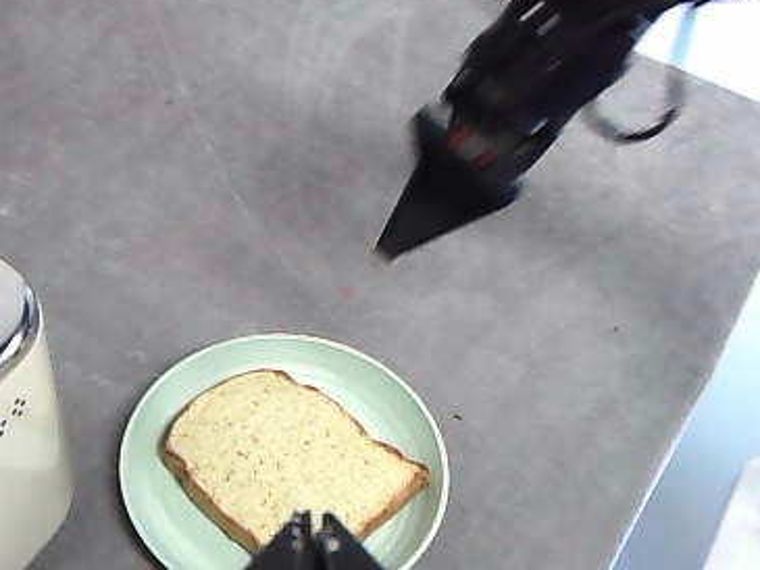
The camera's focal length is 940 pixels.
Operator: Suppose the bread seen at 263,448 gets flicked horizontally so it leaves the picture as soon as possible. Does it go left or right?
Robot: left
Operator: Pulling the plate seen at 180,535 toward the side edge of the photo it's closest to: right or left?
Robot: left
